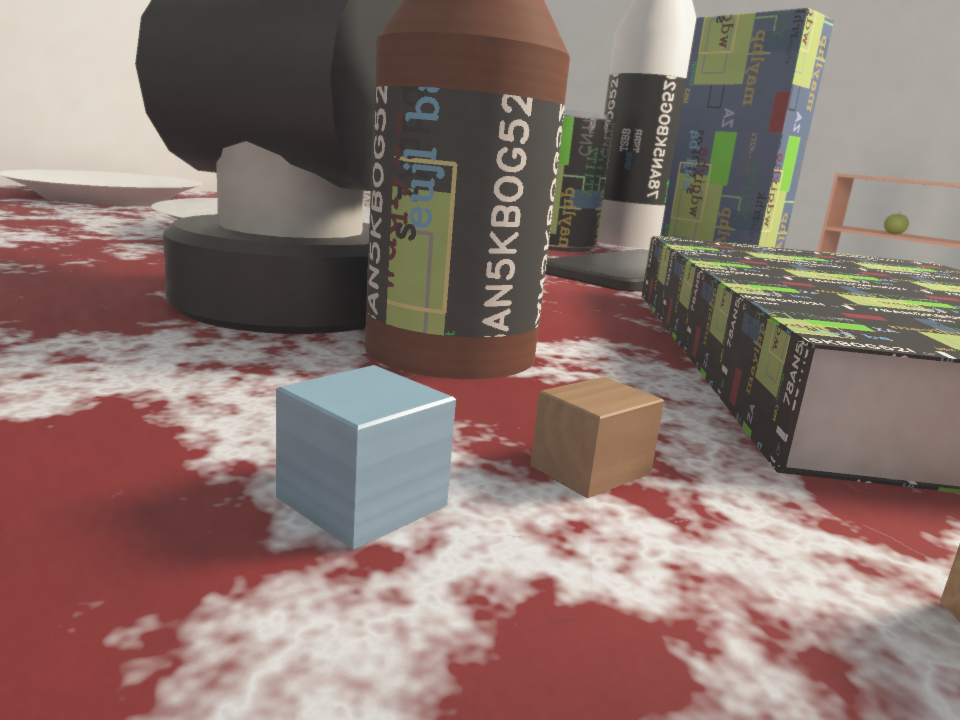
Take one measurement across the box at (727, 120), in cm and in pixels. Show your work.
Physical span ≈ 9.6 cm
Edge pixels: (680, 113), (808, 134)
Span in pixels = √((808 - 680)² + (134 - 113)²) = 130 px
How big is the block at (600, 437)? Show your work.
Physical span ≈ 3.1 cm
Edge pixels: (535, 426), (655, 448)
Span in pixels = √((655 - 535)² + (448 - 426)²) = 122 px
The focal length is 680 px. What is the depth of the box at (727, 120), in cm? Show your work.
Distance = focal length · physical span / span in pixels = 680 · 9.6 / 130 = 50.2 cm
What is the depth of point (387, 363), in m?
0.236
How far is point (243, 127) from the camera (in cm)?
25.4
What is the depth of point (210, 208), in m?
0.518
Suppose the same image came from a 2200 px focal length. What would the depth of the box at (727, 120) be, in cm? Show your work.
Distance = focal length · physical span / span in pixels = 2200 · 9.6 / 130 = 162.5 cm
